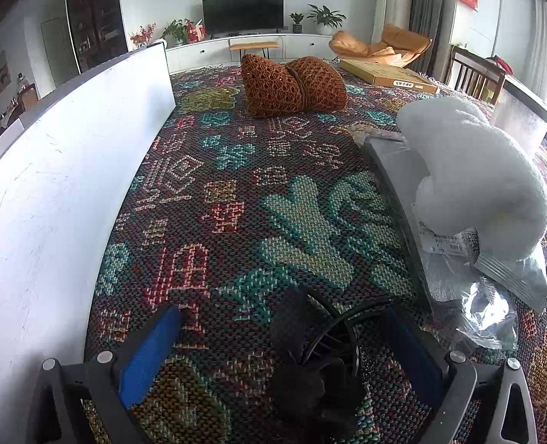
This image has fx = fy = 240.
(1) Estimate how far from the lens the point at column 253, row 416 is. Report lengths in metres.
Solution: ~0.077m
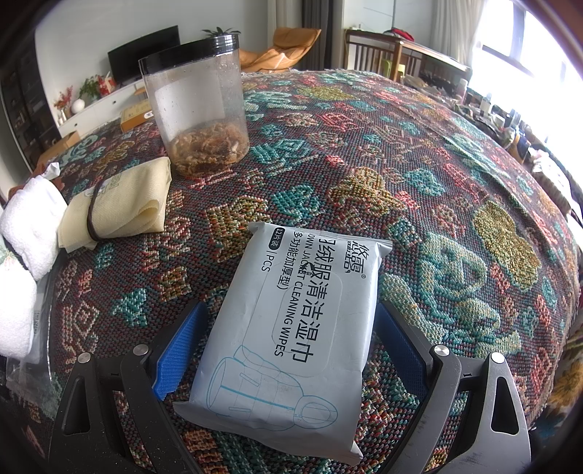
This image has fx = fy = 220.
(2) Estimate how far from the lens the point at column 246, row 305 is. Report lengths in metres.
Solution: ~0.094m
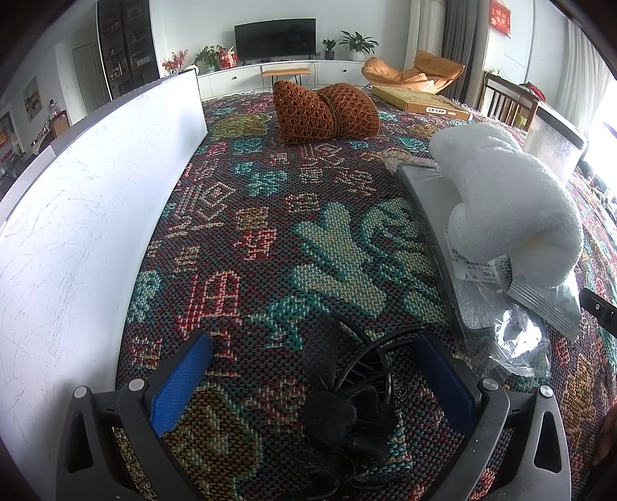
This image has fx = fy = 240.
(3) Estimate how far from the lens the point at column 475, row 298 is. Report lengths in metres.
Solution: ~0.113m
